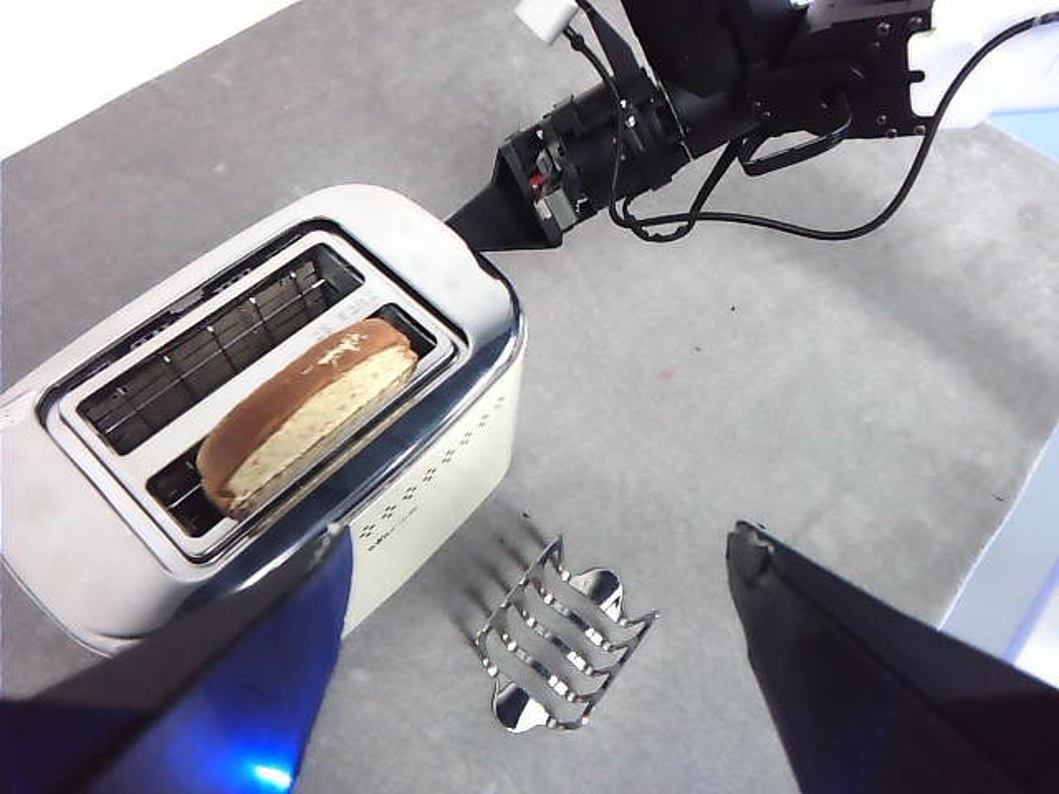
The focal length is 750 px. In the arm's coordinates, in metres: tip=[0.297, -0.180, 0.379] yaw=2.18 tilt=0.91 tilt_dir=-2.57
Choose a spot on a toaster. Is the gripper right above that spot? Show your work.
Toaster: pixel (119, 546)
Where the gripper would land: (519, 766)
Gap right in the image ≈ -0.168 m
Gap up in the image ≈ 0.066 m
Image right, in the arm's axes = (cos(yaw), sin(yaw)) = (cos(2.18), sin(2.18)) = (-0.572, 0.820)
Image up, in the arm's axes = (-sin(yaw), cos(yaw)) = (-0.820, -0.572)
Move = gap right × image right + gap up × image up = -0.168 × (-0.572, 0.820) + 0.066 × (-0.820, -0.572) = (0.042, -0.176) m
New position = tip + move = (0.297, -0.180) + (0.042, -0.176) = (0.339, -0.356) m
Length of the move = √(0.042² + (-0.176)²) = 0.181 m
Lined up (within 0.02 m)? 0.181 ≥ 0.02, so no
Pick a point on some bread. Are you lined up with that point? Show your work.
Bread: pixel (328, 389)
Where the gripper would land: (519, 766)
Gap right in the image ≈ -0.080 m
Gap up in the image ≈ 0.113 m
Image right, in the arm's axes = (cos(yaw), sin(yaw)) = (cos(2.18), sin(2.18)) = (-0.572, 0.820)
Image up, in the arm's axes = (-sin(yaw), cos(yaw)) = (-0.820, -0.572)
Move = gap right × image right + gap up × image up = -0.080 × (-0.572, 0.820) + 0.113 × (-0.820, -0.572) = (-0.047, -0.130) m
New position = tip + move = (0.297, -0.180) + (-0.047, -0.130) = (0.250, -0.310) m
Length of the move = √((-0.047)² + (-0.130)²) = 0.138 m
Lined up (within 0.02 m)? 0.138 ≥ 0.02, so no
